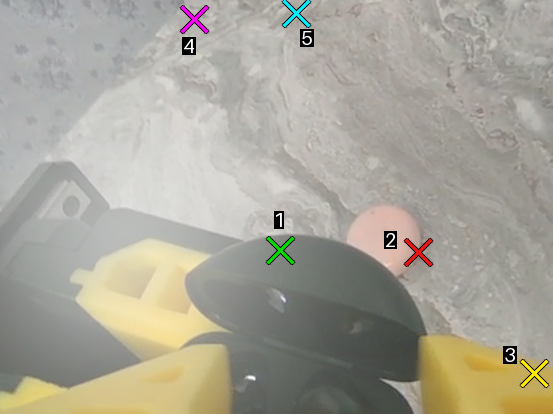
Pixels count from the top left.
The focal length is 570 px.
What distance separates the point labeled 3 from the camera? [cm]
7.5cm from the camera.

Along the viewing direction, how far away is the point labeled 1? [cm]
The point labeled 1 sits about 10.6cm away.

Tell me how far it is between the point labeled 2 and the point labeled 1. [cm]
It's about 27.2cm.

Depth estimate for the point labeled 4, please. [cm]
Somewhere near 62.8cm.

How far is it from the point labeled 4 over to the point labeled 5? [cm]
It's about 14.2cm.

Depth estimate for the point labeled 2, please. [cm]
I'd estimate 36.2cm.

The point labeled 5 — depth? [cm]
The point labeled 5 sits about 54.2cm away.

